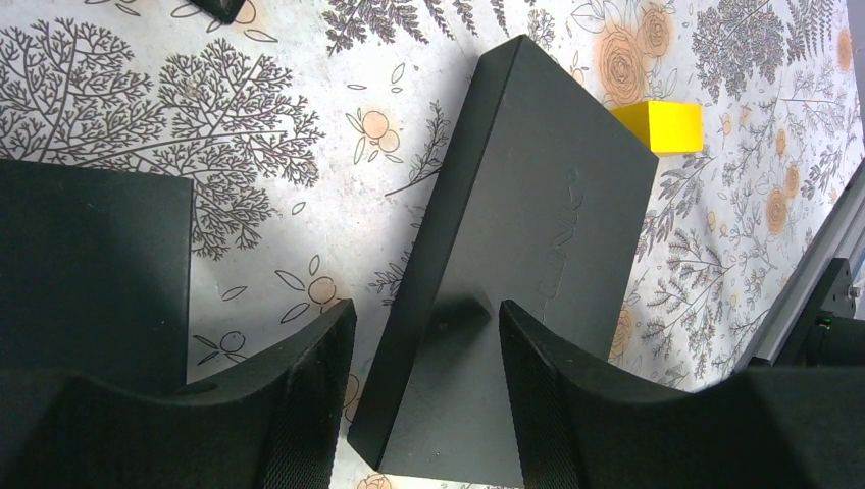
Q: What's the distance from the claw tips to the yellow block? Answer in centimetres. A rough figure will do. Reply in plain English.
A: About 15 centimeters from the yellow block.
